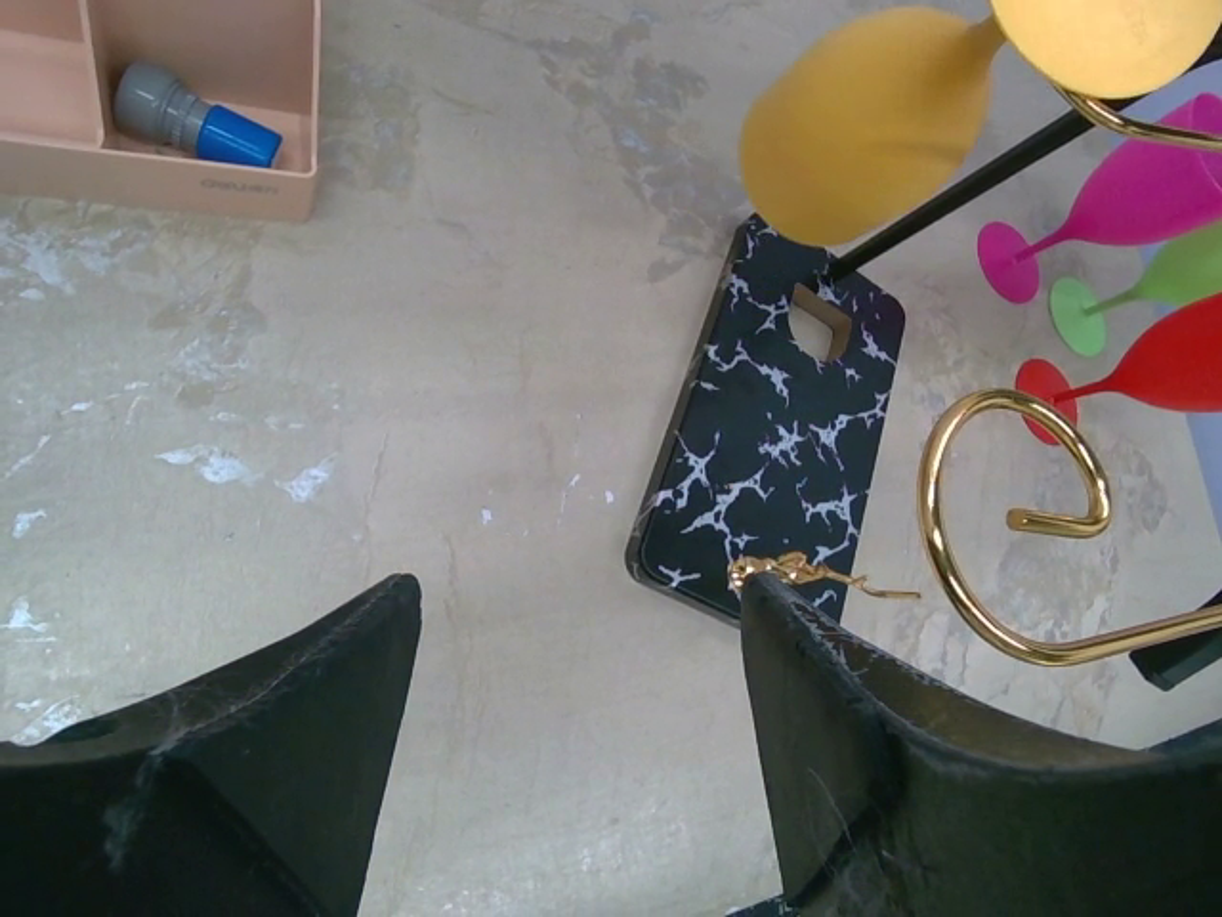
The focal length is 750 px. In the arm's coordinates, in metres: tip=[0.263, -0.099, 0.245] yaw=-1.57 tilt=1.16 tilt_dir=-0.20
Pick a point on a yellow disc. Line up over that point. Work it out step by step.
Yellow disc: pixel (1110, 48)
Going straight down, the gripper lands at: (390, 642)
Gap right in the picture ≈ 0.121 m
Gap up in the picture ≈ 0.138 m
Picture right, in the arm's axes = (cos(yaw), sin(yaw)) = (cos(-1.57), sin(-1.57)) = (0.001, -1.000)
Picture up, in the arm's axes = (-sin(yaw), cos(yaw)) = (1.000, 0.001)
Move = gap right × picture right + gap up × picture up = 0.121 × (0.001, -1.000) + 0.138 × (1.000, 0.001) = (0.138, -0.121) m
Goal = tip + move = (0.263, -0.099) + (0.138, -0.121) = (0.401, -0.220) m
Length of the move = √(0.138² + (-0.121)²) = 0.184 m
Lined up already (within 0.02 m)? 0.184 ≥ 0.02, so no
